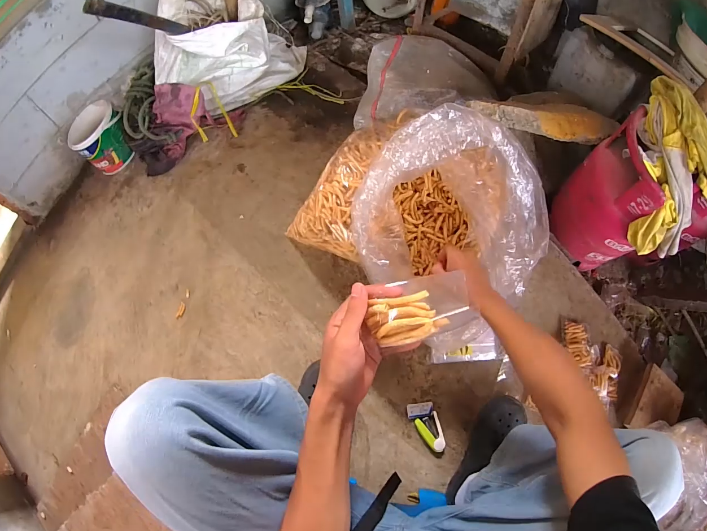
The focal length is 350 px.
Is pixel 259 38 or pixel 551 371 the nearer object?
pixel 551 371

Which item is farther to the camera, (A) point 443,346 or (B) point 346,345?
(A) point 443,346

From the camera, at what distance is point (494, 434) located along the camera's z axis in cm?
58.7

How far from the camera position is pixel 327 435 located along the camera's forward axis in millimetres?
328

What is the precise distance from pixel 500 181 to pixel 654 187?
29.7cm

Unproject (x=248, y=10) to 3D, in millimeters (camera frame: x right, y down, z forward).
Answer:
(-274, -677, 701)

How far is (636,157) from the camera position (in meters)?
0.389

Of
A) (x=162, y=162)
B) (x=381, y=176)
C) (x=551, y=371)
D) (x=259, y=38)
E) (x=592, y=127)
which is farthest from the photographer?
(x=162, y=162)

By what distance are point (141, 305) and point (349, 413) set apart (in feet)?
2.313

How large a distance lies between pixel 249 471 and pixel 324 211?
1.572 ft

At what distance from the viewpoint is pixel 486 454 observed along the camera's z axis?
0.572 metres

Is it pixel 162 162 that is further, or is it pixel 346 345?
pixel 162 162

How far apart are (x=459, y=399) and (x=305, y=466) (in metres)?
0.456

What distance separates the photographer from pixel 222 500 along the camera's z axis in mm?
253

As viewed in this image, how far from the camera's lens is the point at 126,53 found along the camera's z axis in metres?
0.801

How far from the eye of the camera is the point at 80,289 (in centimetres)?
79.3

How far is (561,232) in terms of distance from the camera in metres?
0.722

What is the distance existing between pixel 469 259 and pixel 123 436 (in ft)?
1.734

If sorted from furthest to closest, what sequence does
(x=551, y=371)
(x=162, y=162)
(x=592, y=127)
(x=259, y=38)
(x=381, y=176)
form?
(x=162, y=162) > (x=259, y=38) > (x=592, y=127) > (x=381, y=176) > (x=551, y=371)

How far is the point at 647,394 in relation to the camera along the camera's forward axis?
56.2 centimetres

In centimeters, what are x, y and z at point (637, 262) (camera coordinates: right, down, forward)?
(85.3, -1.7, 78.0)

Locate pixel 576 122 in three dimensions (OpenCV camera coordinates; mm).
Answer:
(458, -297, 559)

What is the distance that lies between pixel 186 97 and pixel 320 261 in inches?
22.37
